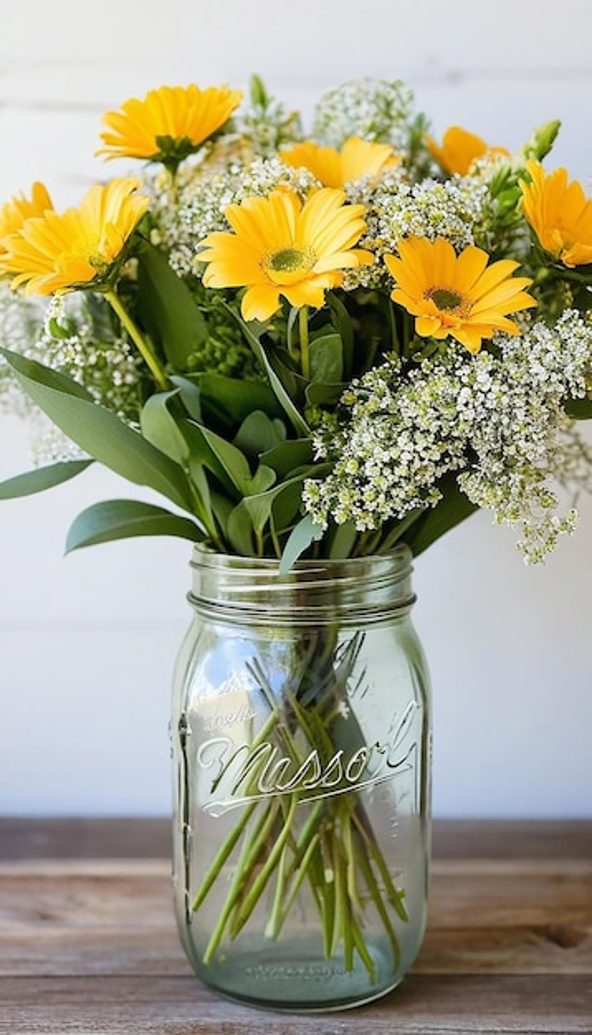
Seen from the camera, the glass jar at pixel [301, 781] lies at a depth of 72 cm.
The longest measurement of the glass jar at pixel [301, 781] is around 18 cm.
The true width of the glass jar at pixel [301, 781] is 10 cm.
Judging from the image, the yellow gerbera daisy at pixel [285, 248] is about 6 cm long.
The distance from the camera to the yellow gerbera daisy at pixel [285, 248] is 65 cm.
